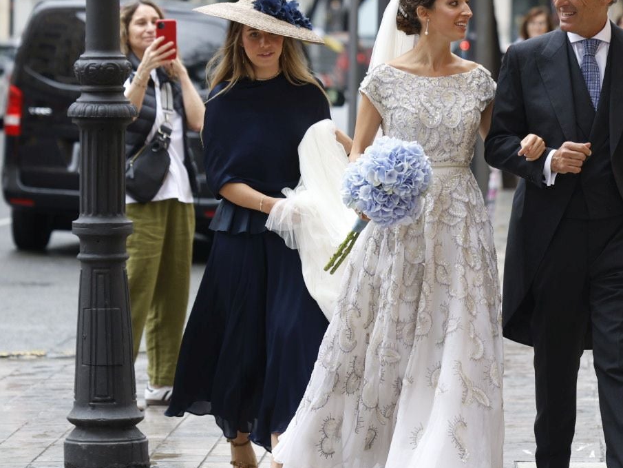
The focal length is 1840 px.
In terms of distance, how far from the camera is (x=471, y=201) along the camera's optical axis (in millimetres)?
6161

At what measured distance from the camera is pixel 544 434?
6237 mm

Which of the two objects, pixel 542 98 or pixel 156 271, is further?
pixel 156 271

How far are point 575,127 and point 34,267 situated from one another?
8844 millimetres

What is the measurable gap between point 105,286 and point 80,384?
0.39m

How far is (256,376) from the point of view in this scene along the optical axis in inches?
265

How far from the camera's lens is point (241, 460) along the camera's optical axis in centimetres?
679

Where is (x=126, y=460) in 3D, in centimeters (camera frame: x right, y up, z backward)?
(-69, -85, -692)

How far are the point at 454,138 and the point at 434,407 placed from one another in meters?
0.89

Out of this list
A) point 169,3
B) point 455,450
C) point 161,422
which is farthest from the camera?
point 169,3

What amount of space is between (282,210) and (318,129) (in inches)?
14.0

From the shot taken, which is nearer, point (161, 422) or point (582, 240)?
point (582, 240)

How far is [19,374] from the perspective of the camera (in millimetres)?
9480

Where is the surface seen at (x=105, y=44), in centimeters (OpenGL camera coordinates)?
(-78, 72, -700)

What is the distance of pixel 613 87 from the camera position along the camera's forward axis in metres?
5.98

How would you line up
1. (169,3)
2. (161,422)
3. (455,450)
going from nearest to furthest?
1. (455,450)
2. (161,422)
3. (169,3)

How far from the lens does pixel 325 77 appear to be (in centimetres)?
3496

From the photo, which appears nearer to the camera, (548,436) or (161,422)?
(548,436)

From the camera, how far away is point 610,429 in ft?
19.5

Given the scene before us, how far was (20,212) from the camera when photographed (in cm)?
1517

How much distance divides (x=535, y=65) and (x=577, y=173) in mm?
394

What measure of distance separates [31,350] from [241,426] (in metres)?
3.91

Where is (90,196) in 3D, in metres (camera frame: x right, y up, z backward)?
(-0.83, 0.14, -6.97)
